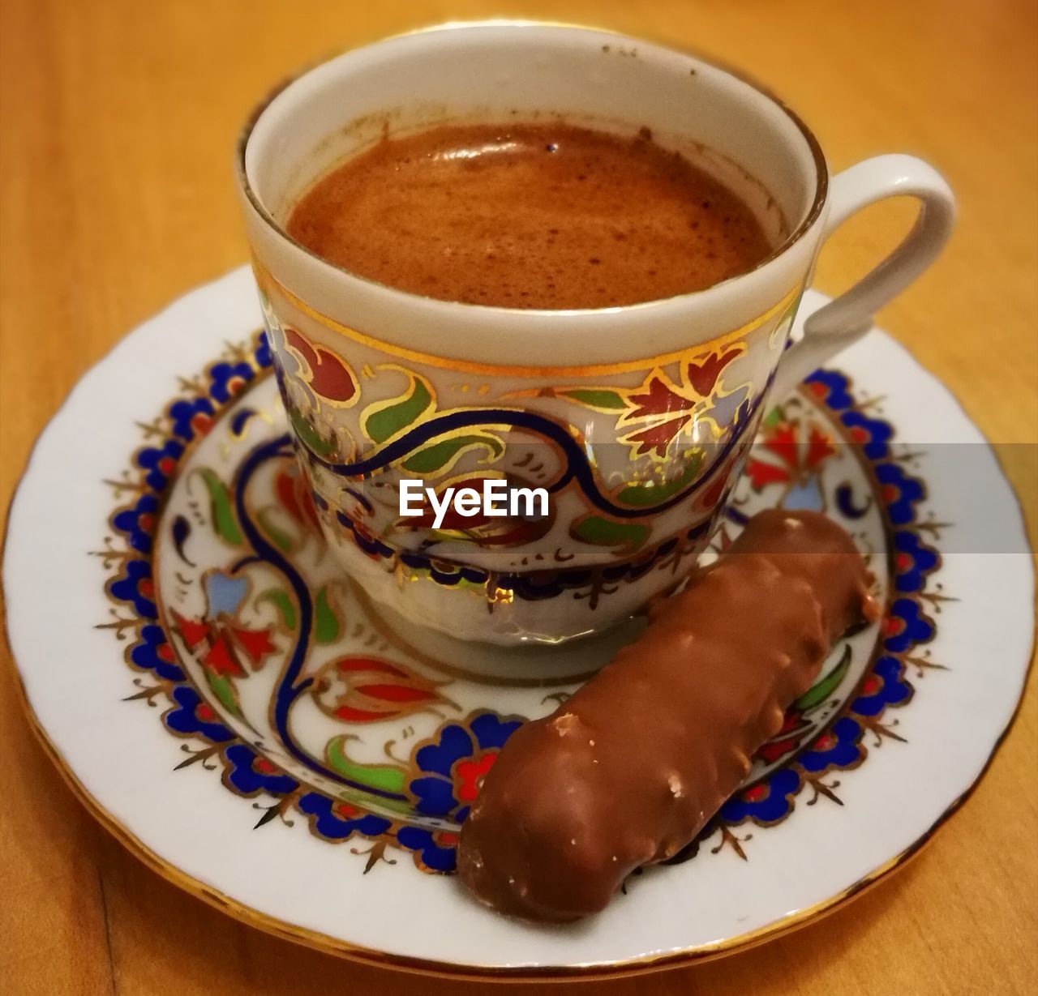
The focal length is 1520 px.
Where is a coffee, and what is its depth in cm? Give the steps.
Position in the image: (527, 218)
Edges: (291, 210), (764, 234)
Size in the image = √((764 - 291)² + (234 - 210)²) = 474 px
Physical size ≈ 6.0 cm
Distance from the camera = focal length × physical size / size in the image = 1520 × 6.0 / 474 = 19.2 cm
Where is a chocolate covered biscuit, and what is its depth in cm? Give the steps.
Position in the image: (663, 724)
Edges: (486, 902), (847, 537)
Size in the image = √((847 - 486)² + (902 - 537)²) = 513 px
Physical size ≈ 5.2 cm
Distance from the camera = focal length × physical size / size in the image = 1520 × 5.2 / 513 = 15.4 cm
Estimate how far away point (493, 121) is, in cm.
20.3
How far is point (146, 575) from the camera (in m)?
0.180
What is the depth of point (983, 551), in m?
0.184
